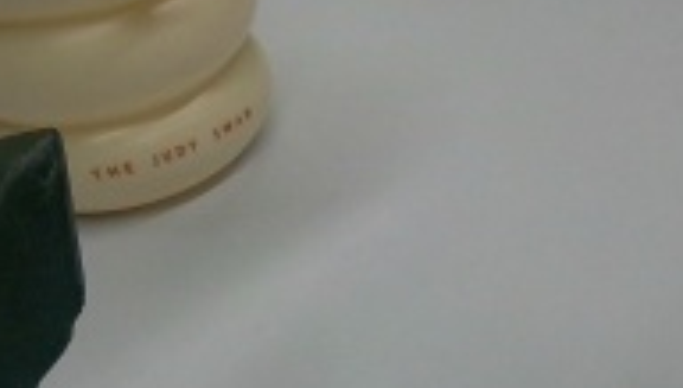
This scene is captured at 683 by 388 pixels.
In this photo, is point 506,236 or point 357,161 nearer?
point 506,236

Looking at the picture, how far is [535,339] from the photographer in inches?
7.47

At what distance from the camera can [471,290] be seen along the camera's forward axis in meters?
0.205

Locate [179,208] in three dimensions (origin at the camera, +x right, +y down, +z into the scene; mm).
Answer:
(-50, 4, 244)

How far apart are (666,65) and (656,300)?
5.02 inches

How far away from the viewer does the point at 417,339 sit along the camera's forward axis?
0.634 ft

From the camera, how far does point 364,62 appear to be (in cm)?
30.9

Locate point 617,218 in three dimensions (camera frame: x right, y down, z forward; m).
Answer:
(0.081, 0.007, 0.223)

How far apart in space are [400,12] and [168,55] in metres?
0.154

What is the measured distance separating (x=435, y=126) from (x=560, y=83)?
0.175 feet

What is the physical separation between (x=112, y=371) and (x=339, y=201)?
0.277 feet

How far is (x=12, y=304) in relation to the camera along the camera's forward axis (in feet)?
0.266

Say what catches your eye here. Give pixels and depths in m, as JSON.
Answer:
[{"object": "pot", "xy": [76, 5], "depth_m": 0.198}]

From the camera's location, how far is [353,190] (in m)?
0.244

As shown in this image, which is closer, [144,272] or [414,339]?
[414,339]

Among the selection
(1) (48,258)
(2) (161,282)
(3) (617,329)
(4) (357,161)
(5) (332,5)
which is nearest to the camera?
(1) (48,258)

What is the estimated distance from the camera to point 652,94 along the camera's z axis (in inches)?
10.81

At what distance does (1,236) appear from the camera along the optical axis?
0.080 meters
